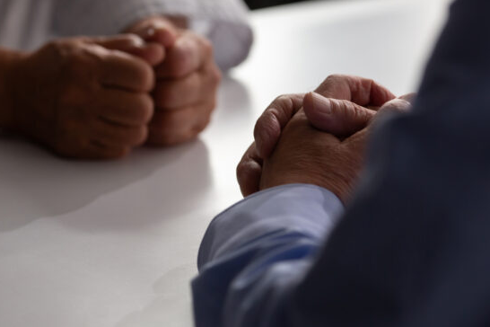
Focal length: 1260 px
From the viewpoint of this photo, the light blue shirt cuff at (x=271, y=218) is 772 mm away.
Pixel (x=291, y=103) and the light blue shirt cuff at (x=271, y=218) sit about 181 mm from each other.
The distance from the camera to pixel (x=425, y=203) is 636 mm.
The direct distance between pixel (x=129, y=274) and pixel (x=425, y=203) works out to 333 mm.
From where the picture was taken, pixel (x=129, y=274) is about 908 mm away.
